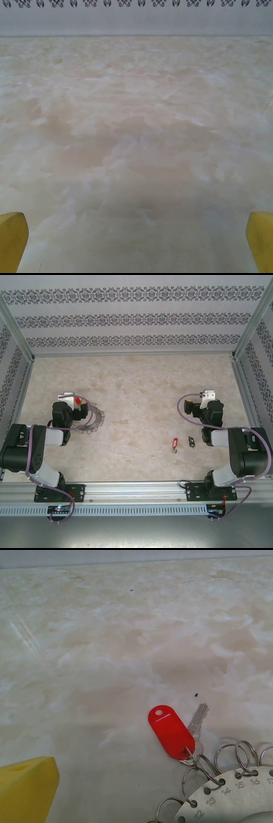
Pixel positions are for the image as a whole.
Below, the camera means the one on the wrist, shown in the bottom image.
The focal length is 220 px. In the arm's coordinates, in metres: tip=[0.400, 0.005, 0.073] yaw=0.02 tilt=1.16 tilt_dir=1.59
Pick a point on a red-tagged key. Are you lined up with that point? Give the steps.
Red-tagged key: pixel (171, 731)
Where the gripper would land if it went straight down: (168, 805)
Error right in the picture ≈ 0.003 m
Error up in the picture ≈ 0.051 m
Picture right, in the arm's axes = (cos(yaw), sin(yaw)) = (cos(0.02), sin(0.02)) = (1.000, 0.020)
Picture up, in the arm's axes = (-sin(yaw), cos(yaw)) = (-0.020, 1.000)
Move = error right × picture right + error up × picture up = 0.003 × (1.000, 0.020) + 0.051 × (-0.020, 1.000) = (0.002, 0.051) m
Target = tip + move = (0.400, 0.005) + (0.002, 0.051) = (0.402, 0.056) m
Length of the move = √(0.002² + 0.051²) = 0.051 m
Lined up (within 0.02 m)? 0.051 ≥ 0.02, so no
